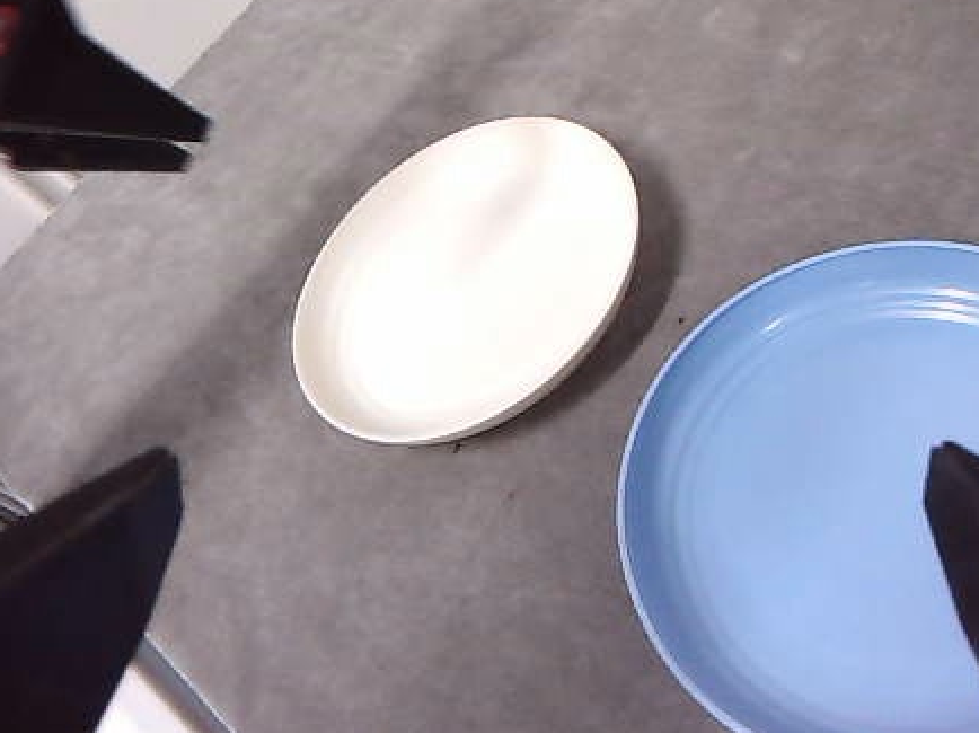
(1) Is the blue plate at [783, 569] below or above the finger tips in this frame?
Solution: below
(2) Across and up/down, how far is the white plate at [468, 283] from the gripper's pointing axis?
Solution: left: 4.5 cm, then down: 14.6 cm
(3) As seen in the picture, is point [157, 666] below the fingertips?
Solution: yes
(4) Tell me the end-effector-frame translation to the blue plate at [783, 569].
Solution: right: 8.3 cm, then down: 17.6 cm, then forward: 19.8 cm
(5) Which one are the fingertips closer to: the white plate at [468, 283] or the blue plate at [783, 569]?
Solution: the blue plate
